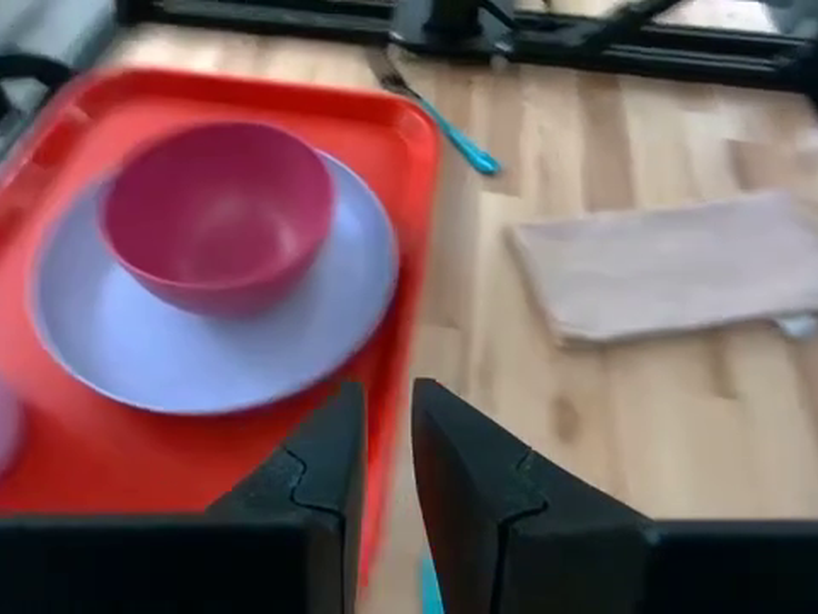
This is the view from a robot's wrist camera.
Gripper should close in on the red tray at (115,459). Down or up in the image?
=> Down.
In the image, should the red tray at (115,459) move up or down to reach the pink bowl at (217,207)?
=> Up.
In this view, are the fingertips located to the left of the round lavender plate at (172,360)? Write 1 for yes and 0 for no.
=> 0
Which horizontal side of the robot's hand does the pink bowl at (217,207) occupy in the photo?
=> Left.
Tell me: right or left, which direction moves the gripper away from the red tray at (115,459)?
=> Right.
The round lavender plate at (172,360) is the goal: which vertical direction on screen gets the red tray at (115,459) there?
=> Up.
